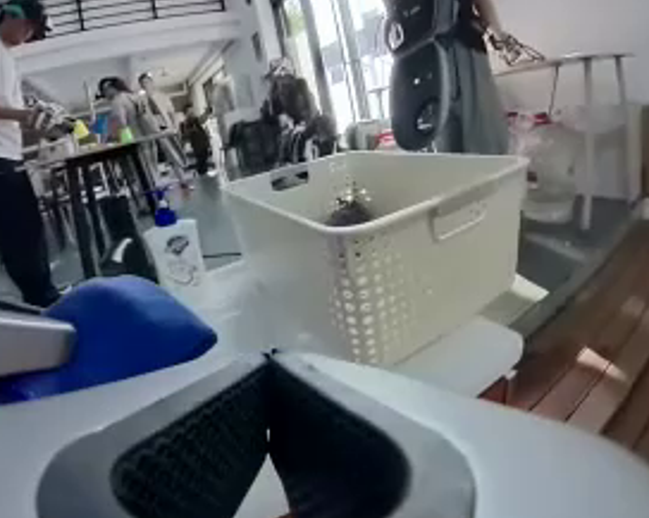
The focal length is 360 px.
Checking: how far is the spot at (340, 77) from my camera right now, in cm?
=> 401 cm
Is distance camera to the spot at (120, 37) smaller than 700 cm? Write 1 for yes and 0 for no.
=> 1
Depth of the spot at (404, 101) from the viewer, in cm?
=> 138 cm
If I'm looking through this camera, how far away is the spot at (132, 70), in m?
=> 5.10 m
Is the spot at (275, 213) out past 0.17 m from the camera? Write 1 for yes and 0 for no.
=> 1
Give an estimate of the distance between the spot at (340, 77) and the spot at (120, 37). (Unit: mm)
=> 3614 mm
